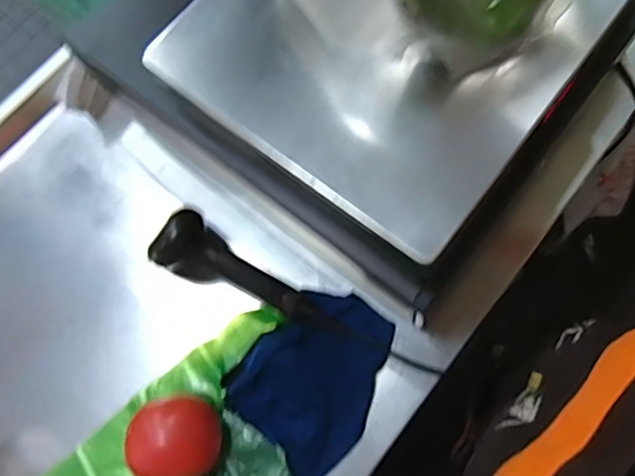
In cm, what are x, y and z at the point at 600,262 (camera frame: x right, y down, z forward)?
(72.6, 6.3, 135.5)

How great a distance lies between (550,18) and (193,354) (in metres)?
0.427

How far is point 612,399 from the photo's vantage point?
0.905ft

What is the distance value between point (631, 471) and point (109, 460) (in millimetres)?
470

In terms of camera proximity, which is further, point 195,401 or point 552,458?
point 195,401

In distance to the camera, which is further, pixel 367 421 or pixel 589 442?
pixel 367 421

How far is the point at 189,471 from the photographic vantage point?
48.9 centimetres

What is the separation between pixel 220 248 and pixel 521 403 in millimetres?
309

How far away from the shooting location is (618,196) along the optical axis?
1096mm

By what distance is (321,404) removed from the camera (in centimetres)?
54.4

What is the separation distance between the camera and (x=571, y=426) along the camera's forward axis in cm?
28.8

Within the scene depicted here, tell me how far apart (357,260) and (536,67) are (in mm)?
237

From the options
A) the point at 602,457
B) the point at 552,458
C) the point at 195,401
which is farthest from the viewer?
the point at 195,401

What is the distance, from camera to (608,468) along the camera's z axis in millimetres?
245

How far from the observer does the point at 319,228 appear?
0.490 metres

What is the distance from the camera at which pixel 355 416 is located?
1.782ft

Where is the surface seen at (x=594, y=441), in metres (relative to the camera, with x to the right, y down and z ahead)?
(0.141, 0.104, 0.269)

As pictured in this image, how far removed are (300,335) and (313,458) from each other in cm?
11.5

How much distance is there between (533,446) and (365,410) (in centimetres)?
25.9

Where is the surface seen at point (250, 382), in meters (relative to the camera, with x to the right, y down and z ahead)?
(-0.060, 0.135, 0.539)

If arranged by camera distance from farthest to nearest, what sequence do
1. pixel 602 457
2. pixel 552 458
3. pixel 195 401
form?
pixel 195 401 → pixel 552 458 → pixel 602 457

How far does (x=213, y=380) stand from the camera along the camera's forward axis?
543 mm
